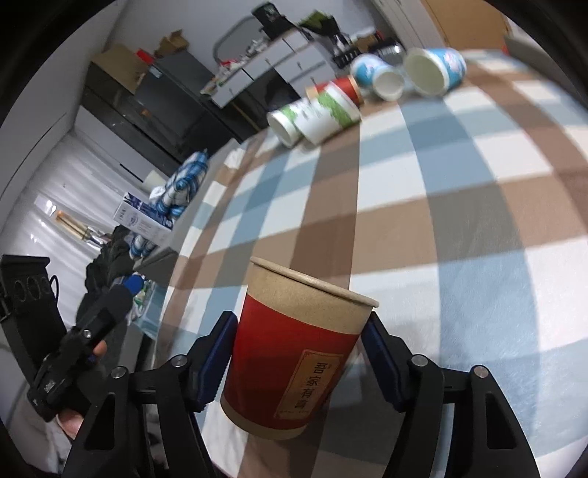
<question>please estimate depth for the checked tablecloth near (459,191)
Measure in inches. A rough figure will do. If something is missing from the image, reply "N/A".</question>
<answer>5 inches</answer>
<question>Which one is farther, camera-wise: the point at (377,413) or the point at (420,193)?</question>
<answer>the point at (420,193)</answer>
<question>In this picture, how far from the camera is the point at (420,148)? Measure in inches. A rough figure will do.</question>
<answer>7 inches</answer>
